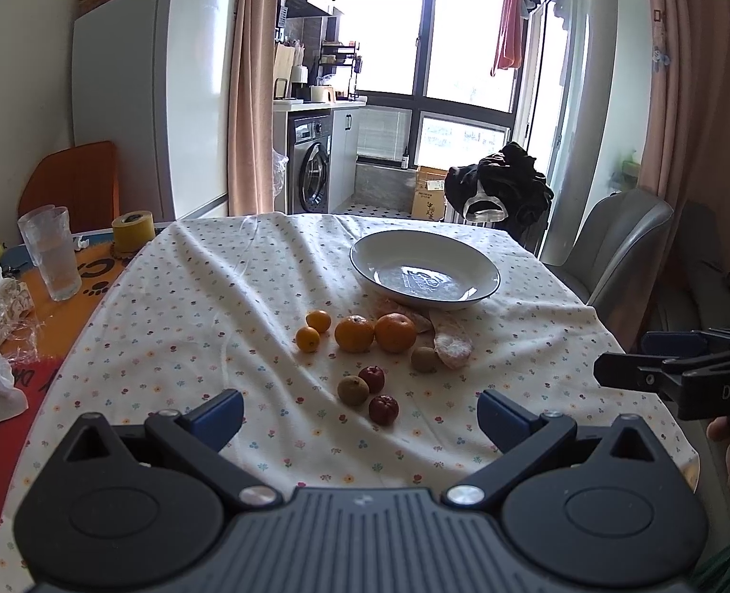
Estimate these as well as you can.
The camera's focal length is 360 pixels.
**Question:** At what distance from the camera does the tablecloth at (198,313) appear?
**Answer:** 38.8 cm

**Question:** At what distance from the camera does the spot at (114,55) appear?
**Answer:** 72.7 cm

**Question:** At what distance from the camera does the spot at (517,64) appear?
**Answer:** 166.9 cm

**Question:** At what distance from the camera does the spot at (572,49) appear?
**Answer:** 114.8 cm

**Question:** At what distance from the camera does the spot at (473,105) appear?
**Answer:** 247.5 cm

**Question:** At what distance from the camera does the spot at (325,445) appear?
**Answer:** 26.6 cm

